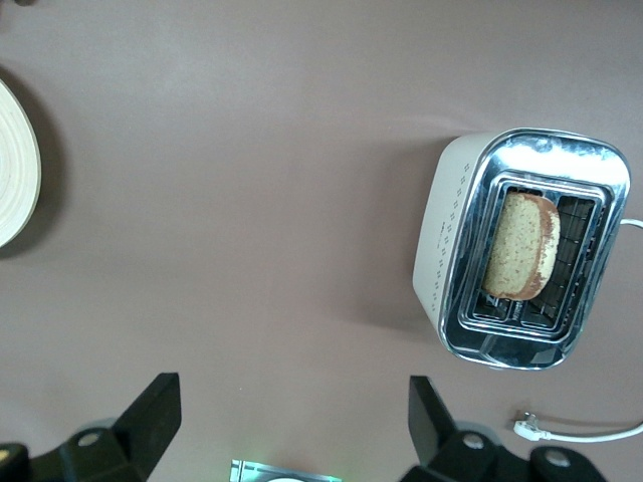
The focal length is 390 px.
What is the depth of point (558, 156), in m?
0.367
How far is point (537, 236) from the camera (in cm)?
36.6
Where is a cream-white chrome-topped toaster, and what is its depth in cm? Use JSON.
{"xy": [577, 171], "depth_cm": 36.9}
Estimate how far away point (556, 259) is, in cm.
41.5
